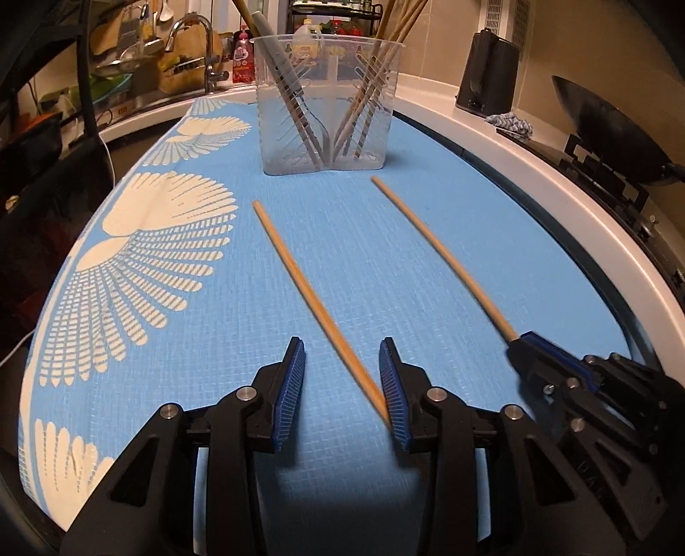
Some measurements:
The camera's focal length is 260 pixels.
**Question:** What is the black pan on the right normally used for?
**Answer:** Cooking or frying food

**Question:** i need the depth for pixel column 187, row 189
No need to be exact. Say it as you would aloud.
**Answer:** Twenty-three centimetres.

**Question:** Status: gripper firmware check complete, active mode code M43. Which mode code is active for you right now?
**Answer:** M43

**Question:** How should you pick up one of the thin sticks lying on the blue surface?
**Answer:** Close your jaws gently around the middle of the stick so it stays balanced and doesn't snap.

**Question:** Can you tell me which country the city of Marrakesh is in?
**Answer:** Marrakesh is in Morocco.

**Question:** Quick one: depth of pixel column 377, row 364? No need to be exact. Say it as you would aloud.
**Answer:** Twelve centimetres.

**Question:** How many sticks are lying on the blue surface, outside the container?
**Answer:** Two sticks

